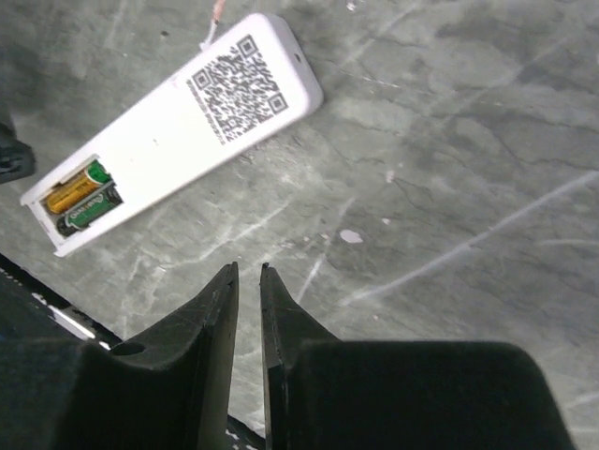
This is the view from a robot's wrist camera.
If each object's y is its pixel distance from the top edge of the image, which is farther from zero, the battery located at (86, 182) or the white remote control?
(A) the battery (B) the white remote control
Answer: A
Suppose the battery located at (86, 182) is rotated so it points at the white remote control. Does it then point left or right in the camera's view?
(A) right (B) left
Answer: A
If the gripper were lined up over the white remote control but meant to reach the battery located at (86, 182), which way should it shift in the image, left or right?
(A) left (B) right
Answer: A
